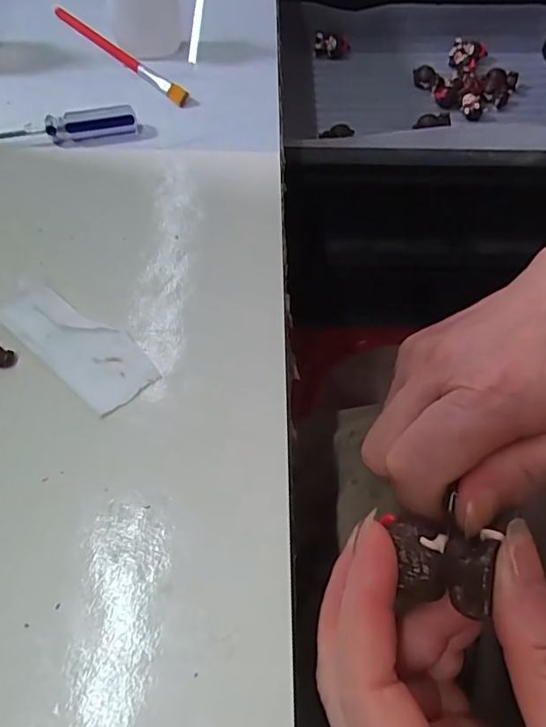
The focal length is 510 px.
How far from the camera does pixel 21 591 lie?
0.596 feet

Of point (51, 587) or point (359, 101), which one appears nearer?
point (51, 587)

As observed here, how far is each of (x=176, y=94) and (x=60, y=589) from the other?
29.1cm

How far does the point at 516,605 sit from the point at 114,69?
37.3cm

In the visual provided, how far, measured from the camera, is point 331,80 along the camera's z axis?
2.154ft

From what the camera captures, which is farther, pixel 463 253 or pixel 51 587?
pixel 463 253

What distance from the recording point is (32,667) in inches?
6.68

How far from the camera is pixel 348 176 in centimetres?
41.7

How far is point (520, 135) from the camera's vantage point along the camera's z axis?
45.8 cm

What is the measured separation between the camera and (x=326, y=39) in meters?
0.662

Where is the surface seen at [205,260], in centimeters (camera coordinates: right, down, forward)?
(-3.7, -5.7, 28.1)

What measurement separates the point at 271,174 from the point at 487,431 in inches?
7.74

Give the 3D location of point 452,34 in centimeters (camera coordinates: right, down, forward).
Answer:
(23.5, -43.0, 67.1)

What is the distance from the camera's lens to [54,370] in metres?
0.225

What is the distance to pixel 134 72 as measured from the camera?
34.0 centimetres

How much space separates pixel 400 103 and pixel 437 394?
59.4cm

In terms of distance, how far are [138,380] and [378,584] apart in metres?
0.130

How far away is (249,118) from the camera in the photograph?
1.071 feet

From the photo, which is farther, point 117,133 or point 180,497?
point 117,133

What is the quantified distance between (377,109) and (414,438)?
0.614m

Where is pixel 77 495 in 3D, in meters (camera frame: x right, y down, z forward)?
(-0.076, 0.051, 0.200)

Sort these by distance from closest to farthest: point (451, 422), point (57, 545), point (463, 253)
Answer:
point (451, 422)
point (57, 545)
point (463, 253)

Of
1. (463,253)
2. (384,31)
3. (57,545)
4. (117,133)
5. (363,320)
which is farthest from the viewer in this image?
(384,31)
